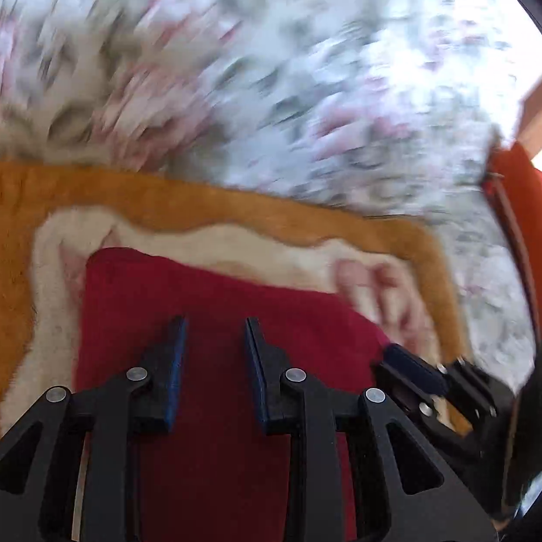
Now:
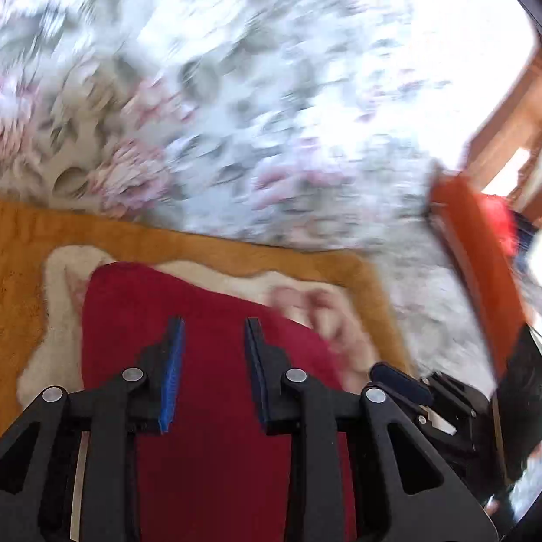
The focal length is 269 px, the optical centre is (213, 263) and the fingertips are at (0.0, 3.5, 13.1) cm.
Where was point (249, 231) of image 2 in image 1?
[305, 188]
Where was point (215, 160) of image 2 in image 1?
[267, 92]
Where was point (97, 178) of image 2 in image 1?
[105, 117]
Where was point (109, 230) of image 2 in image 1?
[123, 187]
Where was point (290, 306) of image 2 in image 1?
[355, 284]
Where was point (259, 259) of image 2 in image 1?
[318, 225]
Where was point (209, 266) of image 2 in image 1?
[259, 231]
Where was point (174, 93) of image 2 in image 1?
[209, 4]
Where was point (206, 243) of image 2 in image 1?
[252, 202]
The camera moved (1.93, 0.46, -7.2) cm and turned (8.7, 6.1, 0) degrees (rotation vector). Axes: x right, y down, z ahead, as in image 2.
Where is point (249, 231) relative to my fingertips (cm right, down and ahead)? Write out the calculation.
Same point in image 1: (305, 188)
Lens distortion: too large to triangulate
Estimated depth ≈ 34.4 cm
Right of the camera = (x − centre x) × depth / focal length = (249 − 213) × 34.4 / 269 = 4.6 cm
Down from the camera = (y − centre y) × depth / focal length = (231 − 263) × 34.4 / 269 = -4.1 cm
Offset = (right, down, depth) − fingertips = (4.6, -4.1, 34.4) − (0.0, 3.5, 13.1) = (4.6, -7.6, 21.3) cm
Between the fingers? no
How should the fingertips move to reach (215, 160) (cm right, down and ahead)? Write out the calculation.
Same point in image 1: (267, 92)
Lens distortion: too large to triangulate
Estimated depth ≈ 26.7 cm
Right of the camera ≈ 0.2 cm
Down from the camera ≈ -10.8 cm
Offset = (right, down, depth) − fingertips = (0.2, -10.8, 26.7) − (0.0, 3.5, 13.1) = (0.2, -14.3, 13.6) cm
Between the fingers? no
